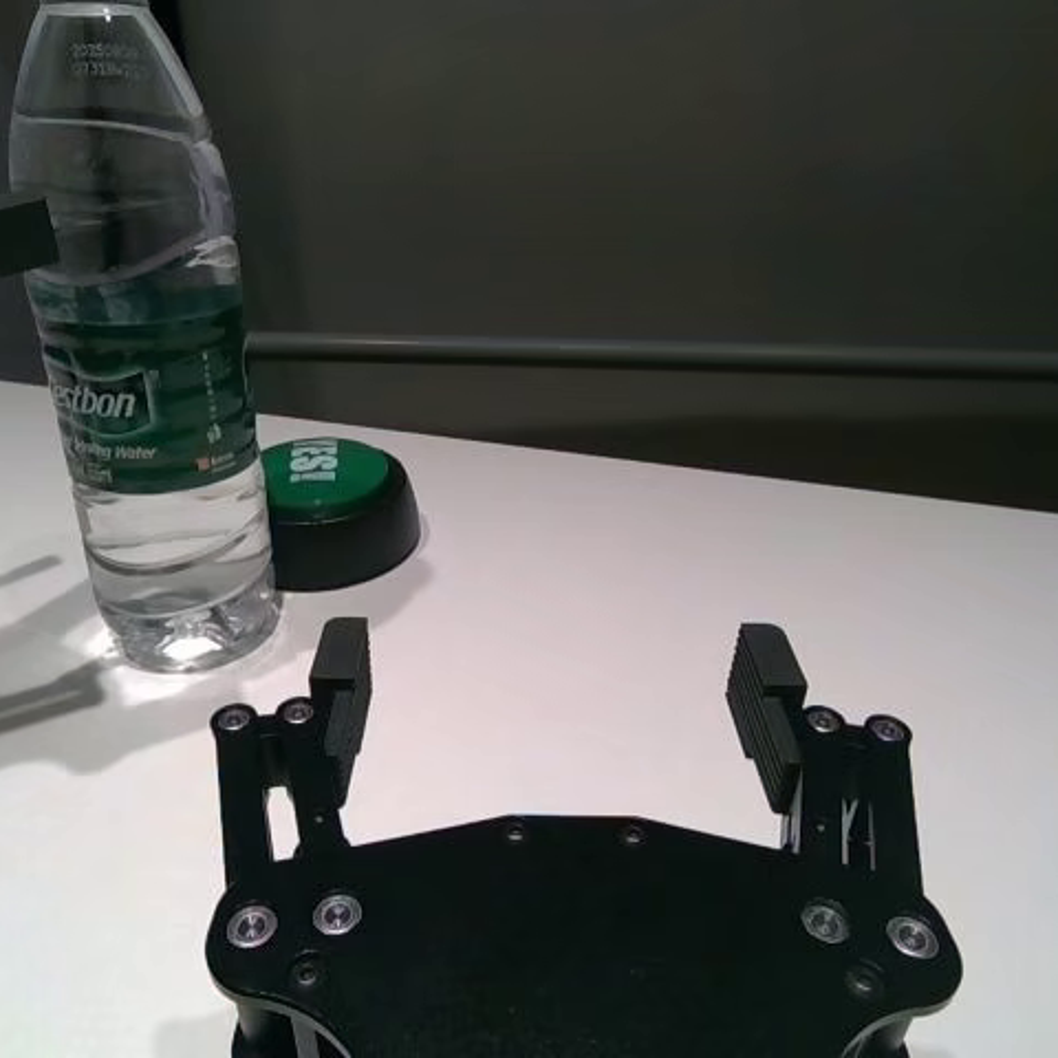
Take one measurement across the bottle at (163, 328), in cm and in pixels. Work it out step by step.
Physical span ≈ 5.9 cm
Opposite edges: (43, 347), (241, 317)
Span in pixels = √((241 - 43)² + (347 - 317)²) = 200 px
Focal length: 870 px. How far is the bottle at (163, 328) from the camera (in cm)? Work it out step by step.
Depth = focal length × physical span / span in pixels = 870 × 5.9 / 200 = 25.7 cm
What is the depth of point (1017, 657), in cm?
31.3
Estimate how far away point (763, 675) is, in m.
0.154
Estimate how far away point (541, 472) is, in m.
0.442
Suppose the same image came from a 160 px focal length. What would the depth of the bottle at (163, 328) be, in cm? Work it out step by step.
Depth = focal length × physical span / span in pixels = 160 × 5.9 / 200 = 4.7 cm
